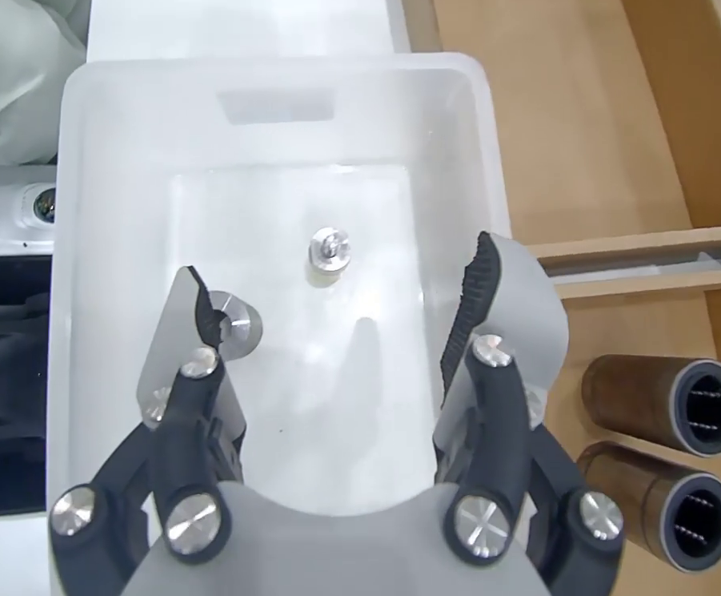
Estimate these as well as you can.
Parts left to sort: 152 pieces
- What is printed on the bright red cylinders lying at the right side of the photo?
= Those cylinders are brown, not bright red.
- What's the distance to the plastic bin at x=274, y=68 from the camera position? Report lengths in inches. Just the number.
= 6.8
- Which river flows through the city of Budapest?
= The Danube flows through Budapest.
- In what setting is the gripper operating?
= The gripper is positioned above a workspace containing a translucent white container, with brown compartments to its right.
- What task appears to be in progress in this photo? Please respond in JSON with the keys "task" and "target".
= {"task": "picking or sorting parts with a gripper", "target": "small metal parts"}
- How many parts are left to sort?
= 152 pieces
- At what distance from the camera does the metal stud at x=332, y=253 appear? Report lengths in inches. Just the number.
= 8.3
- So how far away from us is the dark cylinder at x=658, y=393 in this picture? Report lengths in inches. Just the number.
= 8.1
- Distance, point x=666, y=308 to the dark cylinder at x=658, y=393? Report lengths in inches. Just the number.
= 4.1
